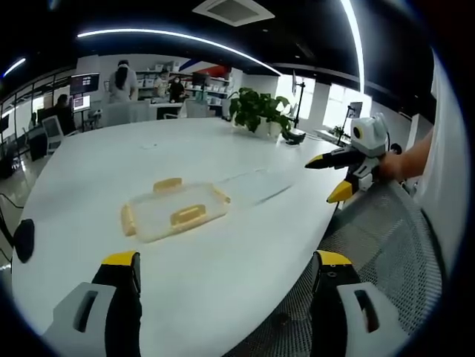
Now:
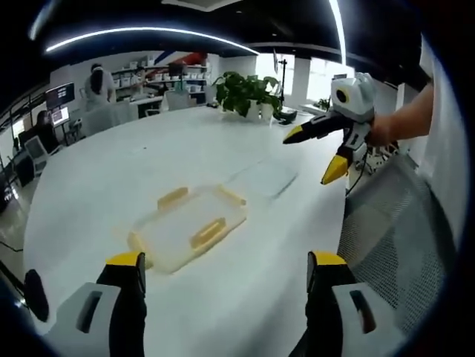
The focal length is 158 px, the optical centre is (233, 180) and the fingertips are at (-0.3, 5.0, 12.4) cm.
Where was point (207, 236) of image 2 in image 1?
[185, 216]
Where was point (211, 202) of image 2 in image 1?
[201, 195]
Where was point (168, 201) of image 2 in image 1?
[164, 186]
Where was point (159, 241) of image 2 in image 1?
[146, 216]
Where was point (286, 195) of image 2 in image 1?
[271, 202]
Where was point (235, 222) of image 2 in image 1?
[216, 213]
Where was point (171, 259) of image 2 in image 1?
[151, 232]
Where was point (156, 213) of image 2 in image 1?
[151, 195]
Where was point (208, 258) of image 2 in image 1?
[183, 237]
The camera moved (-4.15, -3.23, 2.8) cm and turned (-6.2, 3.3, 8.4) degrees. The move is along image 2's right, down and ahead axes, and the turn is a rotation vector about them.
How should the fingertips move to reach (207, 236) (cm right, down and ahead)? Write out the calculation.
Same point in image 1: (185, 216)
Lens distortion: small
Corrected for the turn = (185, 216) rotated by (6.2, -3.3, -8.4) degrees = (181, 206)
Parallax in y = 206 - 236 = -30 px
Pixels from centre = 206 - 180 = 26 px
Depth = (focal length * move down - pixels from centre * move ahead) / parallax = (158 * (-3.23) - 26 * 2.8) / (-30) = (-510.34 - 72.8) / (-30) = -583.14 / (-30) = 19.4 cm
Right of the camera: about -3.4 cm
Down from the camera: about 7.2 cm
From the fingertips = (right, down, depth) - fingertips = (-3.4, 7.2, 19.4) - (-0.3, 5.0, 12.4) = (-3.1, 2.2, 7.0) cm
If I closed now, would that point be between the fingertips? no
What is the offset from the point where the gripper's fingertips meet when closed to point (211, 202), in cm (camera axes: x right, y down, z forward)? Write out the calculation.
Same point in image 1: (201, 195)
Lens distortion: small
Corrected for the turn = (201, 195) rotated by (6.2, -3.3, -8.4) degrees = (193, 183)
Parallax in y = 183 - 202 = -19 px
Pixels from centre = 183 - 180 = 3 px
Depth = (focal length * move down - pixels from centre * move ahead) / parallax = (158 * (-3.23) - 3 * 2.8) / (-19) = (-510.34 - 8.4) / (-19) = -518.74 / (-19) = 27.3 cm
Right of the camera = (x - centre x) * depth / focal length = (211 - 233) * 27.3 / 158 = -3.8 cm
Down from the camera = (y - centre y) * depth / focal length = (202 - 180) * 27.3 / 158 = 3.8 cm
From the fingertips = (right, down, depth) - fingertips = (-3.8, 3.8, 27.3) - (-0.3, 5.0, 12.4) = (-3.5, -1.2, 14.9) cm
If I closed now, would that point be between the fingertips? no
